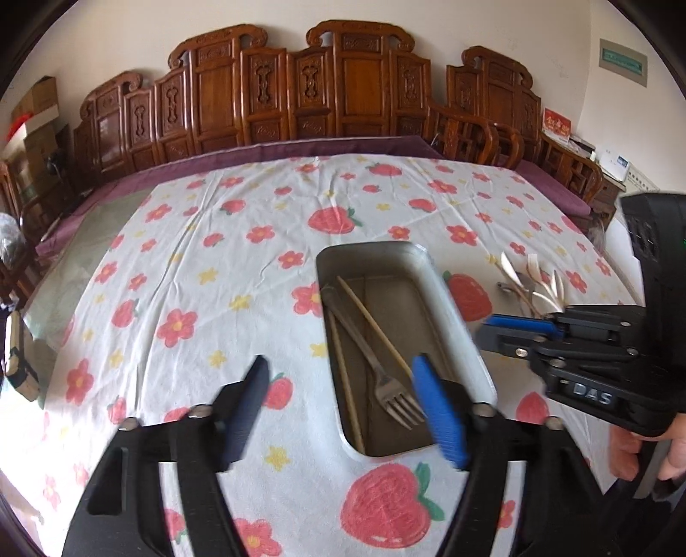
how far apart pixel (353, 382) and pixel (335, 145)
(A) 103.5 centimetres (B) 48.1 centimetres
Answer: (A) 103.5 centimetres
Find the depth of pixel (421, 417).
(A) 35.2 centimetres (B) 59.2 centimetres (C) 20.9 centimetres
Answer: (C) 20.9 centimetres
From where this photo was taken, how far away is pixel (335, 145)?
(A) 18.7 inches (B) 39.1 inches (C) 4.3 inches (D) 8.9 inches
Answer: (B) 39.1 inches
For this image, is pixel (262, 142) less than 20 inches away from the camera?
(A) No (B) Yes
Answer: (A) No
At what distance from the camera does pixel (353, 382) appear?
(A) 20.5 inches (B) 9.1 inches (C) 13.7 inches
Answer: (B) 9.1 inches
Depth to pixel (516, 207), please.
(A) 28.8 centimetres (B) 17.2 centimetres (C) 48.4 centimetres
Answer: (C) 48.4 centimetres
